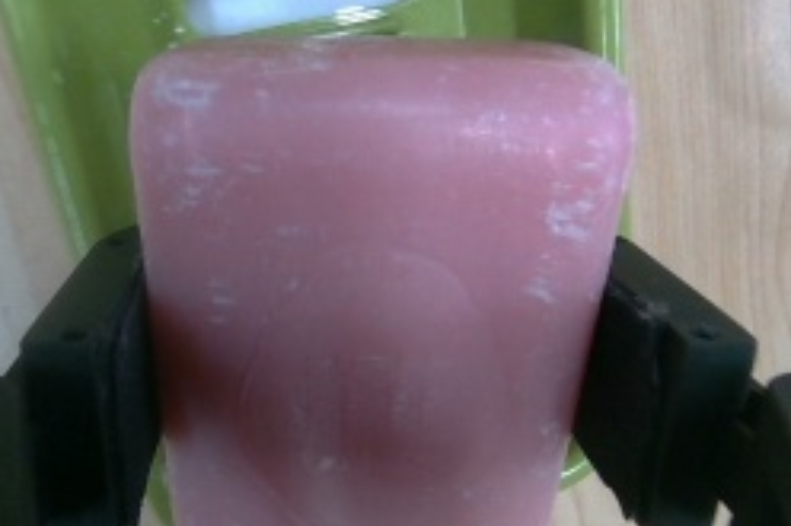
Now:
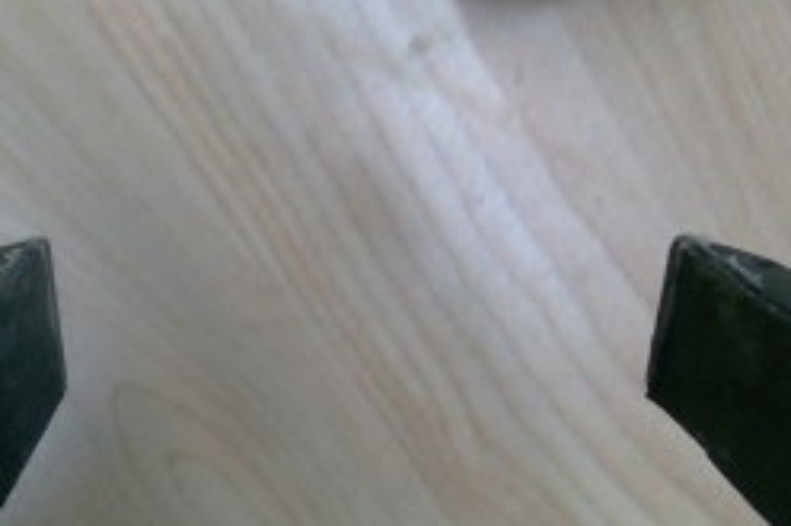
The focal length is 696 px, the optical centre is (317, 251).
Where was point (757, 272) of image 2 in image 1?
on the gripper
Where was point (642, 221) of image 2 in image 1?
out of view
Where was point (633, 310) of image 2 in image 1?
out of view
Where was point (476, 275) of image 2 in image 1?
out of view
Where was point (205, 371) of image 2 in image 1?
out of view
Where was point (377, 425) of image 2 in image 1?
out of view
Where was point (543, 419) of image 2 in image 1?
out of view
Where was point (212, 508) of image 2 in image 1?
out of view
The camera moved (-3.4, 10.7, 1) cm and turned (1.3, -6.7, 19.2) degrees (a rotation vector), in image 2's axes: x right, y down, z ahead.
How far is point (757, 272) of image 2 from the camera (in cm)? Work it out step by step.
In image 1: it moves with the camera, so can't triangulate
Depth by eye ≈ 8.0 cm
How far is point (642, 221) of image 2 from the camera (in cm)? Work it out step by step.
In image 1: out of view, so can't triangulate
Depth by eye ≈ 16.1 cm
